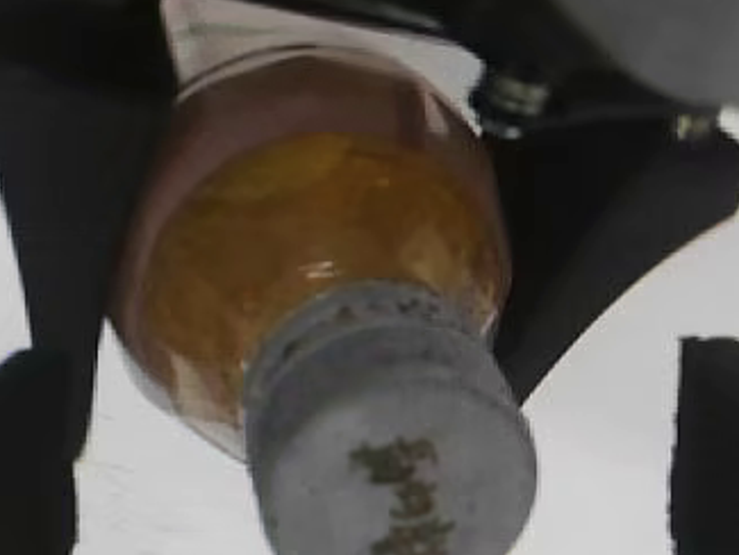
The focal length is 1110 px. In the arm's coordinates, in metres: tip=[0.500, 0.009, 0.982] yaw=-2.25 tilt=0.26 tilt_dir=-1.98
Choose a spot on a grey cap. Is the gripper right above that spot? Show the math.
Grey cap: pixel (392, 451)
Going straight down, the gripper lands at: (383, 433)
Gap right in the picture ≈ -0.001 m
Gap up in the picture ≈ 0.003 m
Picture right, in the arm's axes = (cos(yaw), sin(yaw)) = (cos(-2.25), sin(-2.25)) = (-0.628, -0.778)
Picture up, in the arm's axes = (-sin(yaw), cos(yaw)) = (0.778, -0.628)
Move = gap right × picture right + gap up × picture up = -0.001 × (-0.628, -0.778) + 0.003 × (0.778, -0.628) = (0.003, -0.001) m
Target = tip + move = (0.500, 0.009) + (0.003, -0.001) = (0.503, 0.008) m
Length of the move = √(0.003² + (-0.001)²) = 0.003 m
Lined up (within 0.02 m)? 0.003 < 0.02, so yes
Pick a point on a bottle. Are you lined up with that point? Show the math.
Bottle: pixel (314, 280)
Going straight down, the gripper lands at: (383, 433)
Gap right in the picture ≈ -0.003 m
Gap up in the picture ≈ 0.010 m
Picture right, in the arm's axes = (cos(yaw), sin(yaw)) = (cos(-2.25), sin(-2.25)) = (-0.628, -0.778)
Picture up, in the arm's axes = (-sin(yaw), cos(yaw)) = (0.778, -0.628)
Move = gap right × picture right + gap up × picture up = -0.003 × (-0.628, -0.778) + 0.010 × (0.778, -0.628) = (0.010, -0.004) m
Target = tip + move = (0.500, 0.009) + (0.010, -0.004) = (0.510, 0.005) m
Length of the move = √(0.010² + (-0.004)²) = 0.011 m
Lined up (within 0.02 m)? 0.011 < 0.02, so yes
